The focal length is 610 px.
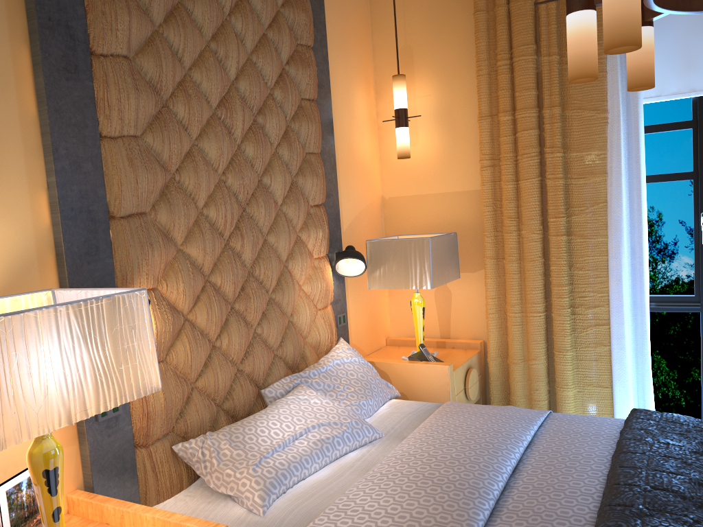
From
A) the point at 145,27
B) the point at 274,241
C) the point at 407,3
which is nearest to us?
the point at 145,27

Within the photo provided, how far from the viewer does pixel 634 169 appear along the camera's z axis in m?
3.45

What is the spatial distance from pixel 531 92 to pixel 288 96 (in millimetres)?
1433

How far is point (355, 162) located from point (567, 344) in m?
1.75

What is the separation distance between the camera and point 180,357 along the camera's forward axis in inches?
97.8

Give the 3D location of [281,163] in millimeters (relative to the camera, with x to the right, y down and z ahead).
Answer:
(-360, -576, 3111)

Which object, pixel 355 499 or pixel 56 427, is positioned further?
pixel 355 499

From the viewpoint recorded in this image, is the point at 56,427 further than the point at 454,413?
No

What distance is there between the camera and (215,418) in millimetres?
2669

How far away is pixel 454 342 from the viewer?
162 inches

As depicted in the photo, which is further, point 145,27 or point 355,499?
point 145,27

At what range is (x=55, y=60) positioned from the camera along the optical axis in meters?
2.05

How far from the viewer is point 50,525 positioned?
1.64 metres

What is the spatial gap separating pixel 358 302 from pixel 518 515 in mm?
2126

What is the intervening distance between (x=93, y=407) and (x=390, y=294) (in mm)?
3009

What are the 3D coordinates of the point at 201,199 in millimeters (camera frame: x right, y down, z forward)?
(-643, -330, 2611)

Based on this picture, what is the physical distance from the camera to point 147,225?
2.34m

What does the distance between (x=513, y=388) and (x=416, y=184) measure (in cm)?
150

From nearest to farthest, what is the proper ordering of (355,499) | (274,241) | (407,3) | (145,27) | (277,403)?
(355,499) < (145,27) < (277,403) < (274,241) < (407,3)

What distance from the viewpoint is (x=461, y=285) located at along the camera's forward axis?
413 centimetres

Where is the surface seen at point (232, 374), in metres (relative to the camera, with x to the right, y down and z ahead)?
(-0.54, 0.44, 2.76)

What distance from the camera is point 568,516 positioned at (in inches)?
78.7

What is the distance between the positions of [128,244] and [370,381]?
153cm
